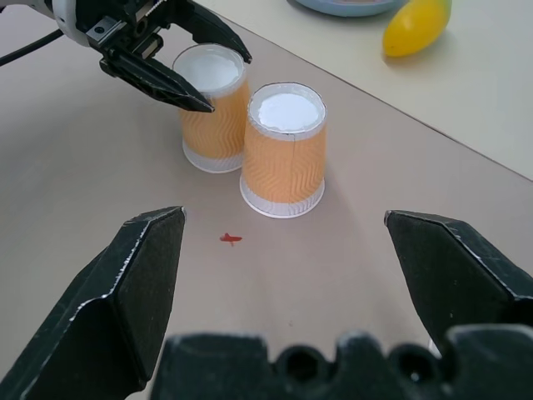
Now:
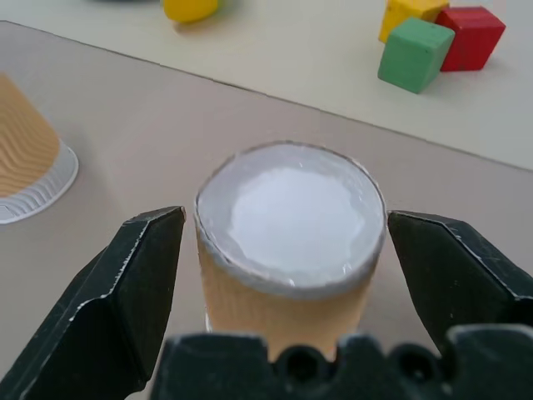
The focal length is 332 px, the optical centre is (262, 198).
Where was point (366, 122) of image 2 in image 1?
out of view
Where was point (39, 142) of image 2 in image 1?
[321, 168]
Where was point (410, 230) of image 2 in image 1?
on the gripper
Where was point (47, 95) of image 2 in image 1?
hidden
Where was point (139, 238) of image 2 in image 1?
on the gripper
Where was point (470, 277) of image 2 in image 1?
on the gripper
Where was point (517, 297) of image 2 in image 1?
on the gripper
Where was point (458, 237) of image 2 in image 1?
on the gripper
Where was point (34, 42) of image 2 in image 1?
[265, 50]
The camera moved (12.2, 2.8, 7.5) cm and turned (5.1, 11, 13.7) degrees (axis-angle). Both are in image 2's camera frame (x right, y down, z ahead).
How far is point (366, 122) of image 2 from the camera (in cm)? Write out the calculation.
Same point in image 1: out of view, so can't triangulate
Depth by eye ≈ 25.7 cm
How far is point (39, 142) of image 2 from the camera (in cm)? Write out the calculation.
Same point in image 1: (321, 168)
Lens distortion: small
Without the rotation = (321, 168) rotated by (-5.1, -11, -13.7) degrees = (252, 192)
Disparity in x = 252 − 39 = 213 px
Pixels from centre = 252 − 262 = -10 px
Depth = (focal length × move right − pixels from centre × move ahead) ÷ disparity = (332 × 12.2 − (-10) × 7.5) ÷ 213 = (4050.4 − (-75)) ÷ 213 = 4125.4 ÷ 213 = 19.4 cm
